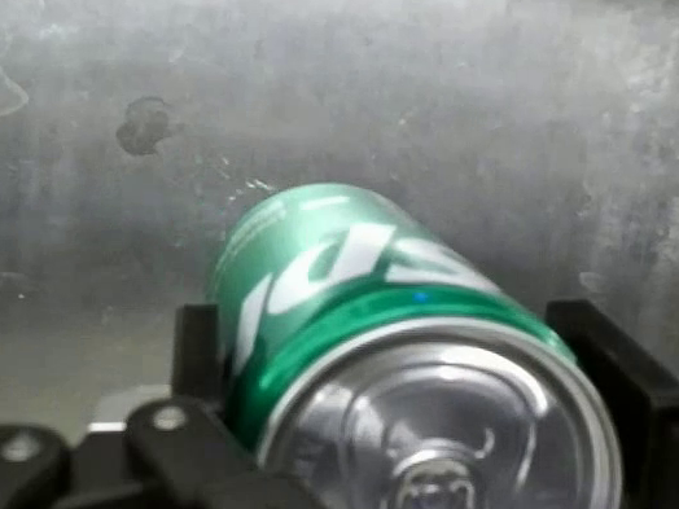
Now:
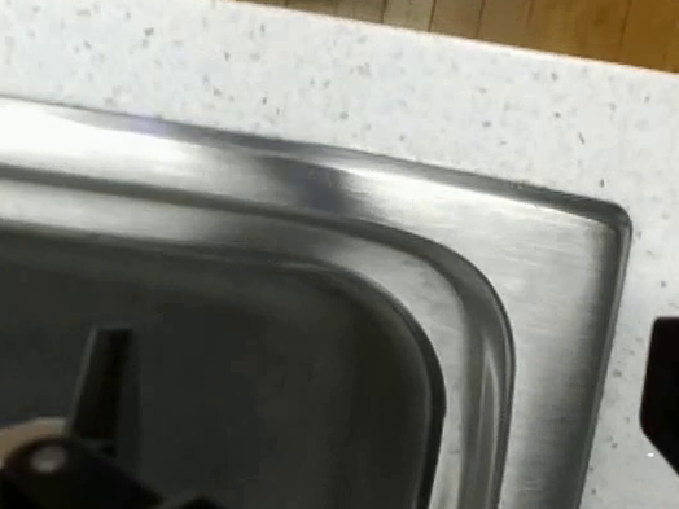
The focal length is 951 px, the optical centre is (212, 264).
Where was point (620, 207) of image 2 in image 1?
out of view
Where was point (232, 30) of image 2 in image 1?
out of view
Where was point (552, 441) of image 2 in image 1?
out of view
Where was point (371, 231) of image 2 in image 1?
out of view
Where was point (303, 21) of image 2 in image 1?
out of view
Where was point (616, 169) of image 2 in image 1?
out of view
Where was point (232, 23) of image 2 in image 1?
out of view
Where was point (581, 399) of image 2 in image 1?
out of view
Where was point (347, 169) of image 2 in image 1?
out of view
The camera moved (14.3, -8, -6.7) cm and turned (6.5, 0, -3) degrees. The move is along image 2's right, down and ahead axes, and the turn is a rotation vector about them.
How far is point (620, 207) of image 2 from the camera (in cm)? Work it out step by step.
Same point in image 1: out of view, so can't triangulate
Estimated depth ≈ 31.9 cm
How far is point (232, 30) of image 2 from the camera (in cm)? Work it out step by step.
Same point in image 1: out of view, so can't triangulate
Estimated depth ≈ 29.8 cm
